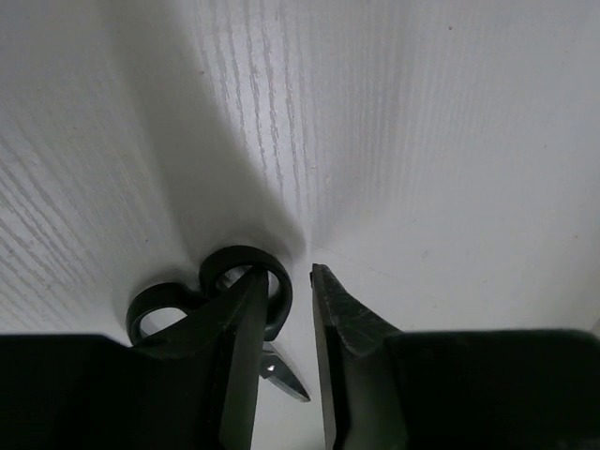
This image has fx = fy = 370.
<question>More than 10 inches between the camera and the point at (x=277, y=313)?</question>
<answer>no</answer>
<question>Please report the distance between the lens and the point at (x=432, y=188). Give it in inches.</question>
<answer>6.4</answer>
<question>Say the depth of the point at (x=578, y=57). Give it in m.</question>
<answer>0.149</answer>
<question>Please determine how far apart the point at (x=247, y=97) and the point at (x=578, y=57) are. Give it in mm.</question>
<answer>141</answer>
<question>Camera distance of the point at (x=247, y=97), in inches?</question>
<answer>4.1</answer>
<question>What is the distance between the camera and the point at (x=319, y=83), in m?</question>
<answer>0.110</answer>
